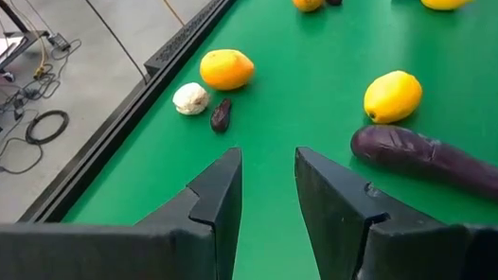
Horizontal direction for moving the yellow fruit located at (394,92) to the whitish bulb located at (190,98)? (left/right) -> Left.
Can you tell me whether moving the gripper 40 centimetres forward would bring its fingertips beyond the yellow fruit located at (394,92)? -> Yes.
